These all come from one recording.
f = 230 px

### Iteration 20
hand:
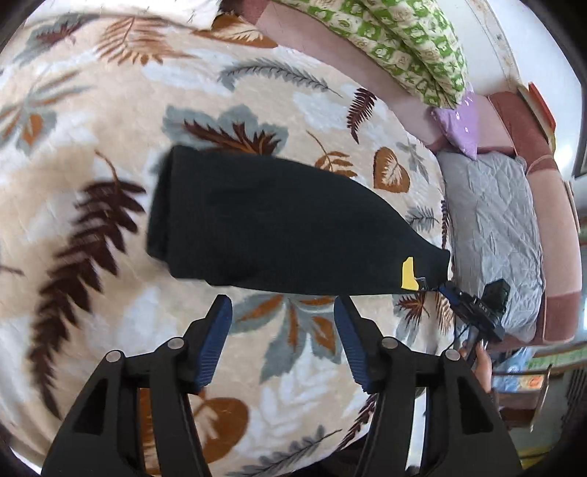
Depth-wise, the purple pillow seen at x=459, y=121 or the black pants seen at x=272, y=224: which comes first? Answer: the black pants
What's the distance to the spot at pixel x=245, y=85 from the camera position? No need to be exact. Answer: 247 millimeters

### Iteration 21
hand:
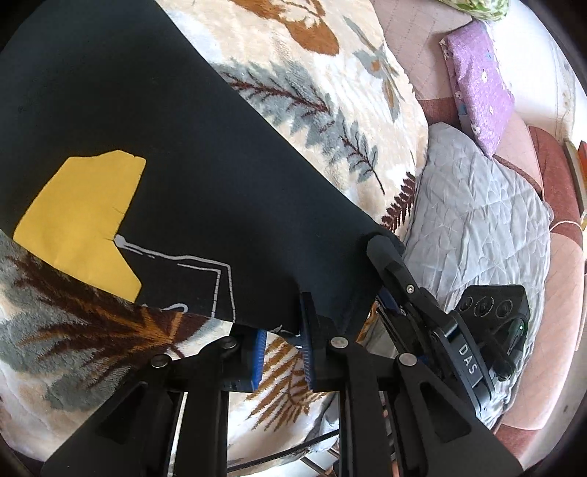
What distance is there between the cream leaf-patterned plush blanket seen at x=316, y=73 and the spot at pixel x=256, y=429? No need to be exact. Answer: 315 millimeters
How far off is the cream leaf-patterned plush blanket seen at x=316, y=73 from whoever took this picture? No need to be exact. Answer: 146 millimeters
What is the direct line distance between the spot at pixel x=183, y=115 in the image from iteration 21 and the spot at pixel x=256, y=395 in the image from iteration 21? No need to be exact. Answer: 195 millimeters

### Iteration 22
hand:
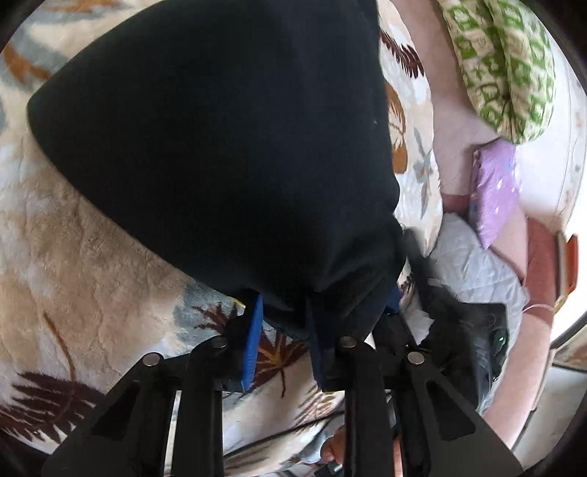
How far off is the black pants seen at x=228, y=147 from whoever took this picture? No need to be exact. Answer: 92 millimeters
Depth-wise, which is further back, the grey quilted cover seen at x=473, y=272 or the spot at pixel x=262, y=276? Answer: the grey quilted cover seen at x=473, y=272
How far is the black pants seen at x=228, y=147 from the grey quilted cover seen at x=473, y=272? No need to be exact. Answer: 531 millimeters
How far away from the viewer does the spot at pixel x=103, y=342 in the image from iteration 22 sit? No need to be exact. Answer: 74 millimeters
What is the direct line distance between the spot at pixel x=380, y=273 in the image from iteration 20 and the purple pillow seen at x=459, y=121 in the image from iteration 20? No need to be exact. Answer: 581 millimeters
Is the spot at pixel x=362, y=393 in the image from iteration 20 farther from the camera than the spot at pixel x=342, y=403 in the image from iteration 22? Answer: no
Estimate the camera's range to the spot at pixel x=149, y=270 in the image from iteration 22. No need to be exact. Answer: 90 millimeters
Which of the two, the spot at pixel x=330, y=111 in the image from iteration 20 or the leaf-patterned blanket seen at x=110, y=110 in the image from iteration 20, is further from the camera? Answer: the spot at pixel x=330, y=111 in the image from iteration 20
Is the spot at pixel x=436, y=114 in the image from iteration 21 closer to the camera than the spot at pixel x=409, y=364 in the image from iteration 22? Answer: no
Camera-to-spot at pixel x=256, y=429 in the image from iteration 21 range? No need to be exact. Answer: 154 millimeters
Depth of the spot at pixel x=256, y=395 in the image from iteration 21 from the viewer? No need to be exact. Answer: 151 millimeters
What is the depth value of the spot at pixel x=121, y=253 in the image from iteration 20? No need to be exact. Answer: 142 millimeters
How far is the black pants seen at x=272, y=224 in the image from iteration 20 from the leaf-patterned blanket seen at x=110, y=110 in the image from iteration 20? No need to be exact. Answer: 204 millimeters
